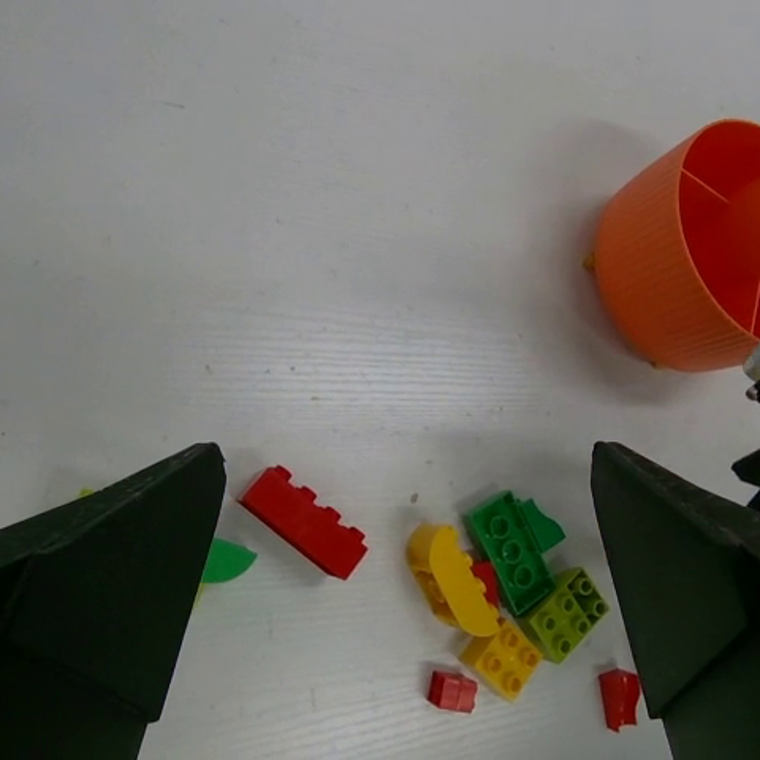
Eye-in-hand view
The maximum extent of the long red brick is roughly 6.4 cm.
The physical width of the long red brick comes out to 2.3 cm.
The long red brick has a depth from the camera of 29.4 cm.
Relative to the camera, the orange dish sits at a depth of 36.3 cm.
